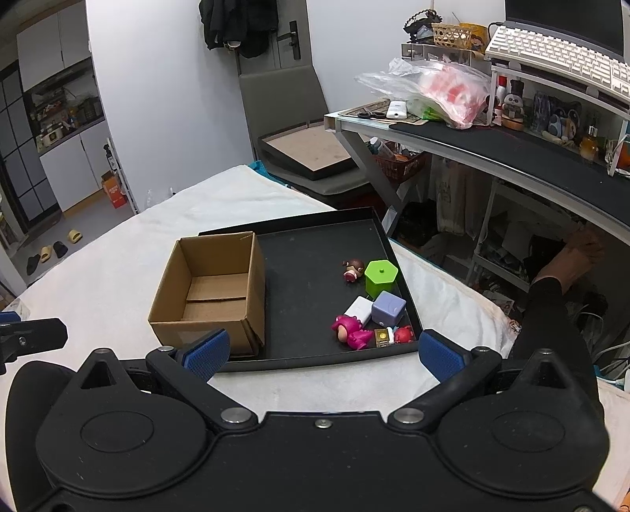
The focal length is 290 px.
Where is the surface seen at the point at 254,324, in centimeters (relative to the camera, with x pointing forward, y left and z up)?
(38.8, 9.5, -8.9)

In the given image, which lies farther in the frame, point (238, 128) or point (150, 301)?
point (238, 128)

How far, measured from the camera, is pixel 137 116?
4.266 feet

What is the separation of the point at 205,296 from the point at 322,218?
29.9 centimetres

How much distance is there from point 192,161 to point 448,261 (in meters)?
1.585

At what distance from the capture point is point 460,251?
1.053 metres

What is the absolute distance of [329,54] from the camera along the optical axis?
40.22 inches

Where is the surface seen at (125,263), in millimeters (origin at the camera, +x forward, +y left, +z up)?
(635, 511, -11)

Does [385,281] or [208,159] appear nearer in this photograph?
[385,281]

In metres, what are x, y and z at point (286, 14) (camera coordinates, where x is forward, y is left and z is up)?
(1.034, 0.179, 1.168)

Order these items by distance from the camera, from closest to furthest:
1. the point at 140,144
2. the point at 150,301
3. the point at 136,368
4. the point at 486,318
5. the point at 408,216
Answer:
the point at 136,368 → the point at 486,318 → the point at 150,301 → the point at 408,216 → the point at 140,144

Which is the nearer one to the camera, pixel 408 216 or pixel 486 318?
pixel 486 318

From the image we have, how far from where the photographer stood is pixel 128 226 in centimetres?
77.9

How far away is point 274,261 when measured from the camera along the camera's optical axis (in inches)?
22.94

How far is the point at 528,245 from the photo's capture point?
2.438 feet

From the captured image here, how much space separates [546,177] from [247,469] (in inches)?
19.17

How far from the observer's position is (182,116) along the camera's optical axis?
4.895 ft

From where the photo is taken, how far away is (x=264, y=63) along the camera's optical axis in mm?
1349

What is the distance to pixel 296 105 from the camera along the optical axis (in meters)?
1.100

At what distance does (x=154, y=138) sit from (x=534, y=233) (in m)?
1.920

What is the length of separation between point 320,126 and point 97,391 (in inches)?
49.08

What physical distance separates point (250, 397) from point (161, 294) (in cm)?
20.6

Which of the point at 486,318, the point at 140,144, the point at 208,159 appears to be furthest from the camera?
the point at 208,159
